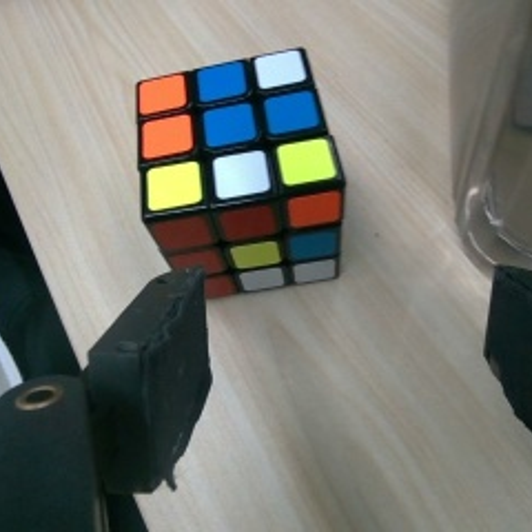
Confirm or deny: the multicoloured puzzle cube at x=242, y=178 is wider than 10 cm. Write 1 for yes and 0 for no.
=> 0
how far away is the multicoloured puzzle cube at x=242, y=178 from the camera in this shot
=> 0.132 m
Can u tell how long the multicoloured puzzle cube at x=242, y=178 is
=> 0.076 m
